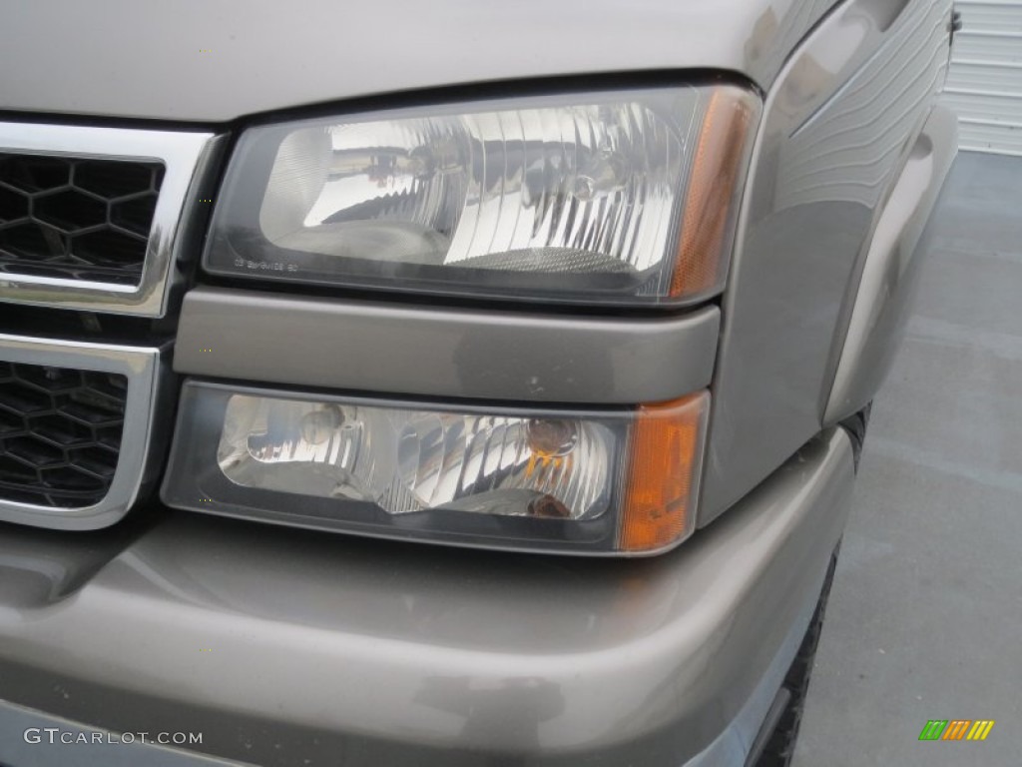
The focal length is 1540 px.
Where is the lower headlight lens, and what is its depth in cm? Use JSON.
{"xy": [441, 467], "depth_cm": 129.0}
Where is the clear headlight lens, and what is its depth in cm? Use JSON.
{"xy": [496, 197], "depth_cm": 125.8}
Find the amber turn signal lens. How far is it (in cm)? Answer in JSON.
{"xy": [714, 193], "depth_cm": 124.5}
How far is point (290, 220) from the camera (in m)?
1.28
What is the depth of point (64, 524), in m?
1.34
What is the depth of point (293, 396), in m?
1.28
